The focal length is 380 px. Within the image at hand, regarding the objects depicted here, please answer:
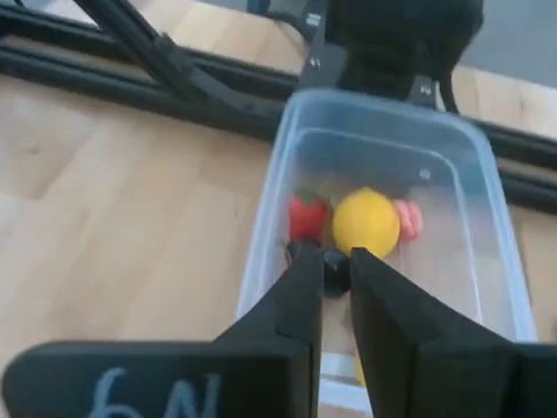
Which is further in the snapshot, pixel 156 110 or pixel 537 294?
pixel 156 110

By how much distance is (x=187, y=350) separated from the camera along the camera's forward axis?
0.04 meters

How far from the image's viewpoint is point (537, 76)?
1.97 m

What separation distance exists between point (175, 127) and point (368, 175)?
0.535 ft

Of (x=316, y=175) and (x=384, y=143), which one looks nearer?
(x=384, y=143)

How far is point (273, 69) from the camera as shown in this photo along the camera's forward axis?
34.2 centimetres

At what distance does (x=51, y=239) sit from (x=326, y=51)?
0.866ft

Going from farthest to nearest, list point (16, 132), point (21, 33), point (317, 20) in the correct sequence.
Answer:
point (317, 20) > point (21, 33) > point (16, 132)

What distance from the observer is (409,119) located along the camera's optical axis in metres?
0.23

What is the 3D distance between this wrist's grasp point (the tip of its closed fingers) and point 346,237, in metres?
0.13

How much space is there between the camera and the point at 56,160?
286mm

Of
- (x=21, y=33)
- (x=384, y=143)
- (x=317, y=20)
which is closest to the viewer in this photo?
(x=384, y=143)

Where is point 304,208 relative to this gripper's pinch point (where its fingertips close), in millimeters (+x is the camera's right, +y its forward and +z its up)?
(2, 140, 18)

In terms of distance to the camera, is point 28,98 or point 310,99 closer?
point 310,99

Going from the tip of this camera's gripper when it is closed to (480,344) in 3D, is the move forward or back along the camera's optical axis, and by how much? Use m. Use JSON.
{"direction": "back", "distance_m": 0.053}

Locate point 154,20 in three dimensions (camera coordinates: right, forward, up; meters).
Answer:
(-0.132, 0.408, 0.202)

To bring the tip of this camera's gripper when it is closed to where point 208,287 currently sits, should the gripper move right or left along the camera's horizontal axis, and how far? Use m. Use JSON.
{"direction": "left", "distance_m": 0.059}

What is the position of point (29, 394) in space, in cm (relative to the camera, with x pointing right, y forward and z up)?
(-2.5, 3.8, -1.8)

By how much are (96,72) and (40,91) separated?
2.07 inches

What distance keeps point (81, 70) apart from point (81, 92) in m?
0.02

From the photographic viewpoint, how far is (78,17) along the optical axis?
376 millimetres

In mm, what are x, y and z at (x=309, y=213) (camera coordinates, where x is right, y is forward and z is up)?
(20, 247, -3)

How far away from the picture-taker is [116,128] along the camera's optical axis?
0.31m

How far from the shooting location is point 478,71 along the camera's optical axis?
1.345 ft

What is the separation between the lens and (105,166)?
288 millimetres

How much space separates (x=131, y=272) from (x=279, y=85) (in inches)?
7.77
